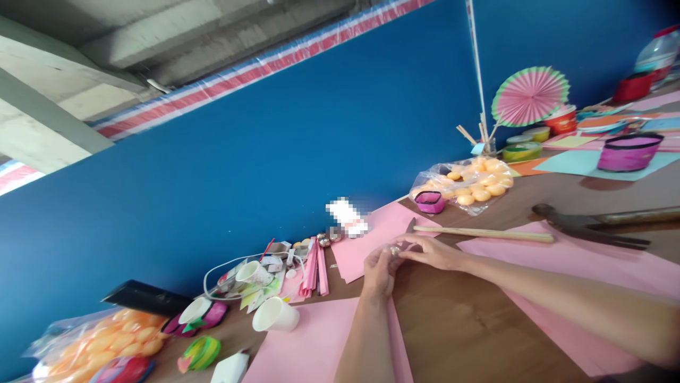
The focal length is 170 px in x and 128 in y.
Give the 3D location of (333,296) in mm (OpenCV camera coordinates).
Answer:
(-23, 320, 387)

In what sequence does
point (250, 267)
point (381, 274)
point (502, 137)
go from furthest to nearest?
point (502, 137) > point (250, 267) > point (381, 274)

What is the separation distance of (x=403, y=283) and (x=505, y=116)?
0.72 metres

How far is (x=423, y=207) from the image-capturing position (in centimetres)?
48.8

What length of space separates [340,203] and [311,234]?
0.19 metres

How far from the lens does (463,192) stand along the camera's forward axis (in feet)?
1.58

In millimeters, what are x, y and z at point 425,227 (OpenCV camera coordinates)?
(217, 123, 442)

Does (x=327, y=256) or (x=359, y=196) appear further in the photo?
(x=359, y=196)

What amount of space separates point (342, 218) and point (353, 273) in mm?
201

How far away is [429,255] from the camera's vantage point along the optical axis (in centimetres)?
31.9

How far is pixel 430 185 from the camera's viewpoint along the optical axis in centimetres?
50.2

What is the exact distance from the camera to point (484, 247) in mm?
345

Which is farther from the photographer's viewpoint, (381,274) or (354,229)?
(354,229)

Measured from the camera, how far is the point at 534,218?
35.8 centimetres

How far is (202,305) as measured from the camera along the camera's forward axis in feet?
1.44

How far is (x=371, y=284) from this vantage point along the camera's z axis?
317mm

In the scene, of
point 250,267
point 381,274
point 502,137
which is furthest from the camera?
point 502,137

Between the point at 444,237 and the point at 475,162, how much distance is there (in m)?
0.34

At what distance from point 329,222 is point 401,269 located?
26.3cm

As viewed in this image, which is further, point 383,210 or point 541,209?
point 383,210

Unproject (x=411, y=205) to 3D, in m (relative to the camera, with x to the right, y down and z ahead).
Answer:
(0.228, 0.058, 0.559)

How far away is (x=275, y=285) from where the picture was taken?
0.48m

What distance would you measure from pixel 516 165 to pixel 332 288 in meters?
0.72
